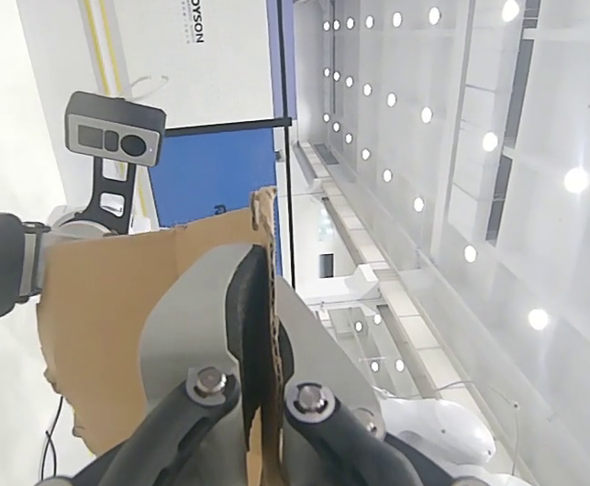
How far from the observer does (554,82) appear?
14.164ft

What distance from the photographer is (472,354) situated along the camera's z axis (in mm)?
5440

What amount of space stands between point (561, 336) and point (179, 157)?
13.037 ft

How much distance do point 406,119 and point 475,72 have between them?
4.392 feet

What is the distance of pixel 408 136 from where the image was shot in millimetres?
6512

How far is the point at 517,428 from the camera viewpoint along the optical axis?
4.74m

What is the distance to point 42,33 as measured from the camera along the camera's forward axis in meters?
1.99

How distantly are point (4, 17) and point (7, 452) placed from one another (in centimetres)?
50.5

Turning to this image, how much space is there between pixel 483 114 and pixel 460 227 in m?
1.36

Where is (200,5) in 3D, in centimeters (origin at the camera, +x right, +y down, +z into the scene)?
(-55.8, -140.2, 265.3)

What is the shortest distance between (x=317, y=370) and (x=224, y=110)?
9.762 feet

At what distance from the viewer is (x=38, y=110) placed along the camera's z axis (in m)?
0.58

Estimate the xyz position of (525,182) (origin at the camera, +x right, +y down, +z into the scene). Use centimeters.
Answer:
(237.5, -61.6, 470.6)

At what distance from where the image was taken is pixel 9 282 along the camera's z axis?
10.04 inches

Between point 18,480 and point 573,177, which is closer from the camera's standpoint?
point 18,480

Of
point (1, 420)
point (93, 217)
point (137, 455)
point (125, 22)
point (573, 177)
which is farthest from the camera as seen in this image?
point (573, 177)

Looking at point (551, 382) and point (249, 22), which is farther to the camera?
point (551, 382)

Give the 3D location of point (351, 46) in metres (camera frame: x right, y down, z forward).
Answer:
(0.905, -3.147, 7.357)

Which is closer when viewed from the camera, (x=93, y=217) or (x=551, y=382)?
(x=93, y=217)

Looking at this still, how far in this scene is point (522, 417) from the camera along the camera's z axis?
468.4 centimetres

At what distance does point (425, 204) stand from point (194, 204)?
13.063ft

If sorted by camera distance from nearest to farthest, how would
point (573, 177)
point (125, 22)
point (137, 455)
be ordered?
1. point (137, 455)
2. point (125, 22)
3. point (573, 177)

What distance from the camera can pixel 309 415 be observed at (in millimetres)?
83
